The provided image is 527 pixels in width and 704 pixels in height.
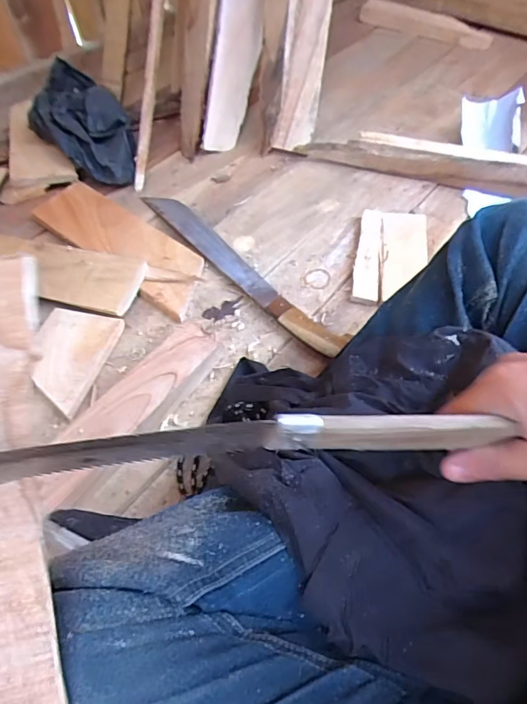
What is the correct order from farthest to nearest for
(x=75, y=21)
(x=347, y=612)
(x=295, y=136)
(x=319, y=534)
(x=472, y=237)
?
(x=75, y=21) → (x=295, y=136) → (x=472, y=237) → (x=319, y=534) → (x=347, y=612)

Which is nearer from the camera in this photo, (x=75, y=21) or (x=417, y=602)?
(x=417, y=602)

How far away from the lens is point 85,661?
221mm

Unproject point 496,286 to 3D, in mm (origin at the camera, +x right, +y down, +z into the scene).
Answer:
(183, -51, 377)

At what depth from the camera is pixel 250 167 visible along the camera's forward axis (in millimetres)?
824

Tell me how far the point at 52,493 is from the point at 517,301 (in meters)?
0.438

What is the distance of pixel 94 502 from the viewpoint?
0.478 metres

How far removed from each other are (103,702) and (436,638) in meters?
0.172

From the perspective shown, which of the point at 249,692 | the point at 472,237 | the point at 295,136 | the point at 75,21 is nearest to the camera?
the point at 249,692

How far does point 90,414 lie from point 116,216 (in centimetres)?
33.4

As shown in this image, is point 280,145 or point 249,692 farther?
point 280,145

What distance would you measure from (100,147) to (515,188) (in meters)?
0.639

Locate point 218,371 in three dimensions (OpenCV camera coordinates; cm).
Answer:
(-5.3, 2.3, 56.9)

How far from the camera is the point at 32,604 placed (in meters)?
0.218

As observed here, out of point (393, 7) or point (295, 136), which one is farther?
point (393, 7)

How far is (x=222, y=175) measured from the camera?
0.805 metres

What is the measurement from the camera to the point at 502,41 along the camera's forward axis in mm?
1082

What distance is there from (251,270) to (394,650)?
0.490 m

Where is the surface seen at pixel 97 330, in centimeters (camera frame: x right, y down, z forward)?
(-20.3, -2.6, 58.7)

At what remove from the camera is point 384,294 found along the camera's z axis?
632mm

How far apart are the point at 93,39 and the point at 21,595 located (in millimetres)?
1173

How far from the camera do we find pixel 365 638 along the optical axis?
259 millimetres

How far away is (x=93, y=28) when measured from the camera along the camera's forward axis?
3.432 ft
